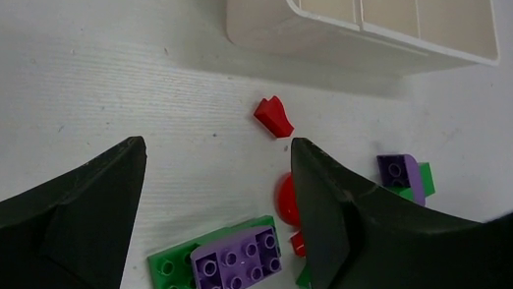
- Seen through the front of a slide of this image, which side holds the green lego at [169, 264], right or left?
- Left.
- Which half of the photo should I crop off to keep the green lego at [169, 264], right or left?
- Right.
